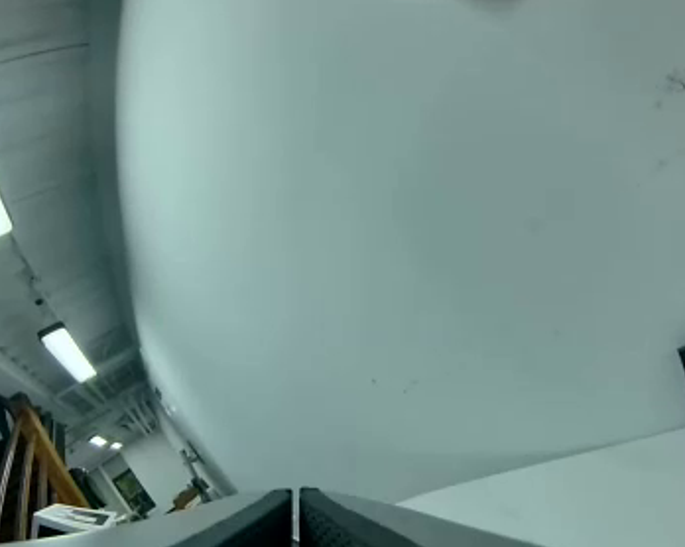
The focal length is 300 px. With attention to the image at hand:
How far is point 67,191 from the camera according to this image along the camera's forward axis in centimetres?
124.6

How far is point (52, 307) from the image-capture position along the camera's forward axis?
1624 mm

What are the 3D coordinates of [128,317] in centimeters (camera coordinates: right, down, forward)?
(-186.6, 31.6, 218.5)

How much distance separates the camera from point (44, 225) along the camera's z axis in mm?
1230

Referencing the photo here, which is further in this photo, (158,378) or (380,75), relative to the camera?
(158,378)

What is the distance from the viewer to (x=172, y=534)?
0.051m

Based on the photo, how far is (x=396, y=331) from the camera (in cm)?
47.1

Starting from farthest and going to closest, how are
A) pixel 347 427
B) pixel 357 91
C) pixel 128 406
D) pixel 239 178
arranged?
pixel 128 406, pixel 347 427, pixel 239 178, pixel 357 91

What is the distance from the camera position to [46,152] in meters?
1.011

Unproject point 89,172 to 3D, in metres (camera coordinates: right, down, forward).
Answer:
(-1.332, -0.637, 1.292)

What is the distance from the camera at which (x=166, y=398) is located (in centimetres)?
254.6

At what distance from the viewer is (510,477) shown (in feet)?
1.174

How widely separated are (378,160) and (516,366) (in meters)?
0.319

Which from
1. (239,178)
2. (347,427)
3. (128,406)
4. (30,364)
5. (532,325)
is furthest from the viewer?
(128,406)

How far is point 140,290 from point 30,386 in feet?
6.007

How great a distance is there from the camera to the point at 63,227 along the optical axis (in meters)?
1.355

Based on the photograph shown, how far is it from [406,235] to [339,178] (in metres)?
0.129

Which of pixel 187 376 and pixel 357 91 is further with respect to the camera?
pixel 187 376

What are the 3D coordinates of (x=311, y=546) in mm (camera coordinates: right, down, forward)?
(-7, 90, 73)

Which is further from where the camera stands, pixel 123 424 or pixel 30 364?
pixel 123 424

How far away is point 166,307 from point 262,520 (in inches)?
57.33

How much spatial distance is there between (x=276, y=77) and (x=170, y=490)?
15.613 ft

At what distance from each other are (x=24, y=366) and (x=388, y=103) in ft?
10.709
